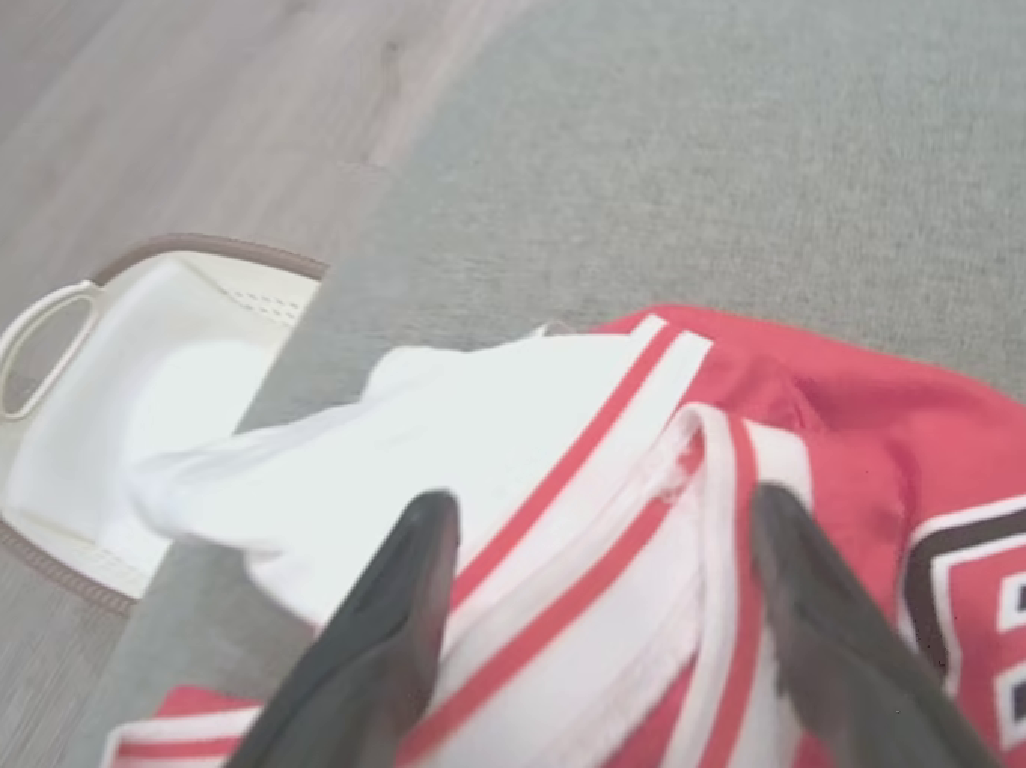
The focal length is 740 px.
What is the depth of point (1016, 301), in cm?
16.4
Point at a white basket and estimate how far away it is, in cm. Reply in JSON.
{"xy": [89, 398], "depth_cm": 52.5}
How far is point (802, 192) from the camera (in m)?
0.189
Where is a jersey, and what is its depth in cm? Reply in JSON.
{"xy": [874, 472], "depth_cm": 11.3}
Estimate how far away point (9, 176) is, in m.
0.830
